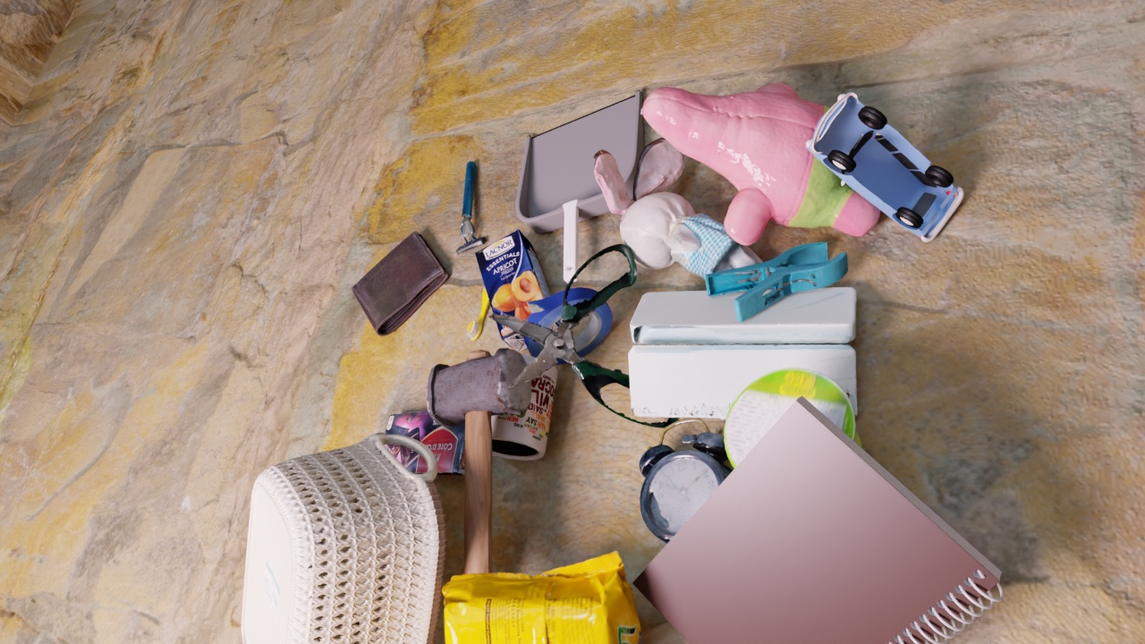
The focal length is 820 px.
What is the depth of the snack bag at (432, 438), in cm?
90.6
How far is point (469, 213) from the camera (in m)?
1.049
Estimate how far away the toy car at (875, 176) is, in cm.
70.1
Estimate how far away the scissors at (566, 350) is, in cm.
78.7
